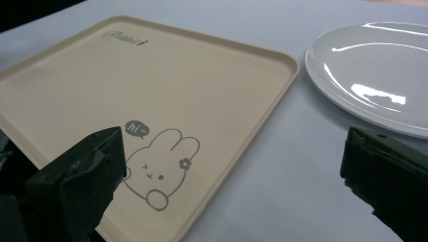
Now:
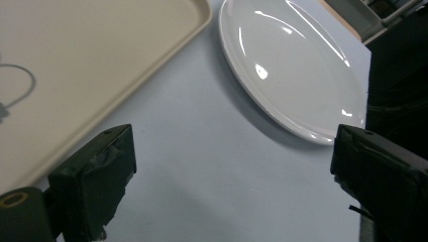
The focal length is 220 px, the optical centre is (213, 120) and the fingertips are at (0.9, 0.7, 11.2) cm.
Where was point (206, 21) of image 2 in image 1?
[296, 72]
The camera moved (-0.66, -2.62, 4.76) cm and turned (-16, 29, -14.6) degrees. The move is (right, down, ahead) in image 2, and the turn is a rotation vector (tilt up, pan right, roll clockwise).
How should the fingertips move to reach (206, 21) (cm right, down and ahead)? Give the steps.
In image 1: (296, 72)
Lens distortion: small
Corrected for the turn = (296, 72) rotated by (16, -29, 14.6) degrees = (201, 17)
Parallax in x = 201 − 206 = -5 px, too small to triangulate
Depth ≈ 20.2 cm
Right of the camera = (x − centre x) × depth / focal length = (206 − 213) × 20.2 / 220 = -0.6 cm
Down from the camera = (y − centre y) × depth / focal length = (21 − 120) × 20.2 / 220 = -9.1 cm
Offset = (right, down, depth) − fingertips = (-0.6, -9.1, 20.2) − (0.9, 0.7, 11.2) = (-1.5, -9.8, 9.0) cm
If I closed now, would that point be between the fingertips? no
